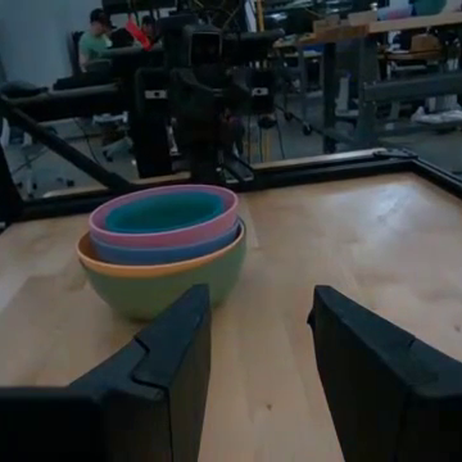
1. find the forward offset of the lime green bowl at (140,295) from the fingertips along the gripper's axis
Answer in a sentence.
In the pointing direction, the distance still to close between the jaws and the lime green bowl at (140,295) is 0.227 meters.
2. how far till the fingertips are even with the pink bowl at (208,230)
Answer in a sentence.
Projected onto the approach axis, the distance from the fingertips to the pink bowl at (208,230) comes to 0.252 meters.
3. The pink bowl at (208,230), left of the hand or right of it? Answer in a sentence.
The pink bowl at (208,230) lies to the gripper's left.
4. Which way should the end effector shift to line up with the lime green bowl at (140,295), left or right? Answer in a sentence.
Compared with the jaws, the lime green bowl at (140,295) is off to the left.
